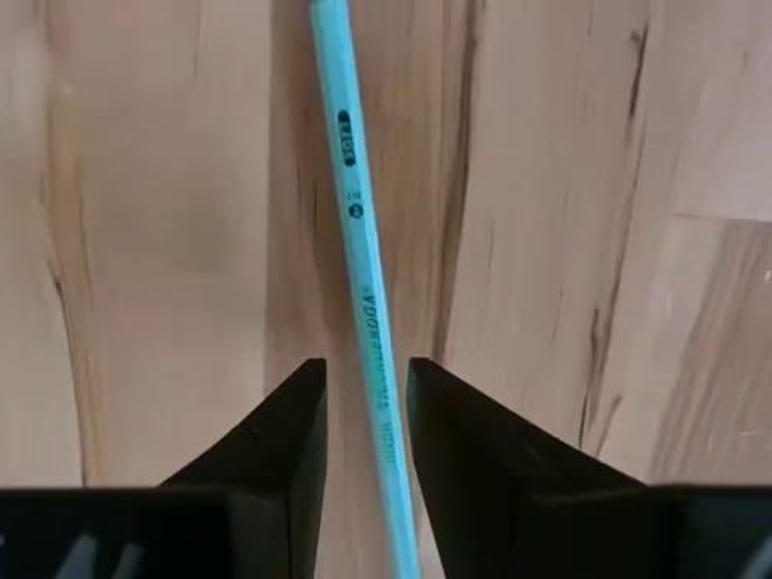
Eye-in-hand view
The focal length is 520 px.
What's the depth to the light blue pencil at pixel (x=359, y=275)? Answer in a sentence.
Relative to the camera, the light blue pencil at pixel (x=359, y=275) sits at a depth of 11.7 centimetres.

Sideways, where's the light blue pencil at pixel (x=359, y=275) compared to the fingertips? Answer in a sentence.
I need to move sideways to line up with the light blue pencil at pixel (x=359, y=275), and the move is 0.3 centimetres to the left.

